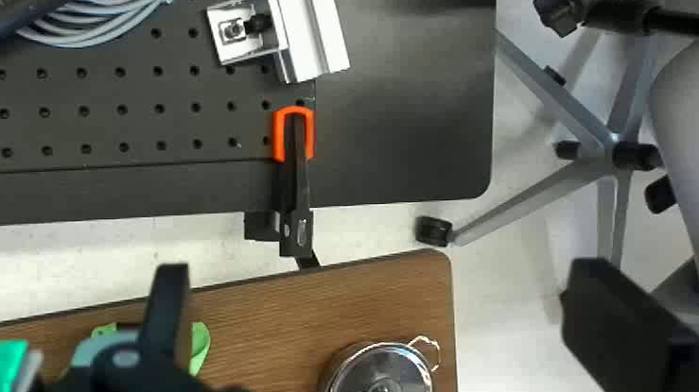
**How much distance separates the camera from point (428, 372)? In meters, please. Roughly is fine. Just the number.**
0.58

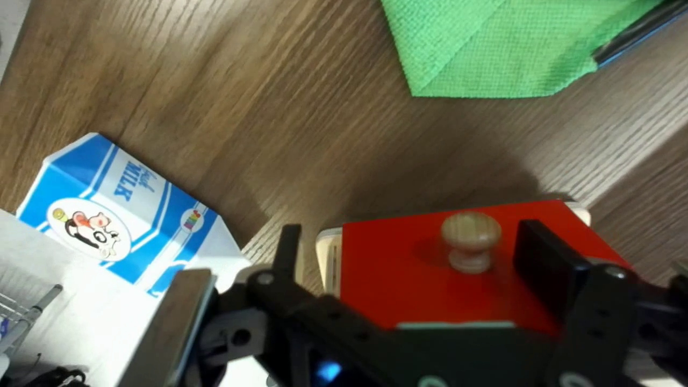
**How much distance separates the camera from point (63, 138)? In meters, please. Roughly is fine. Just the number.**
0.21

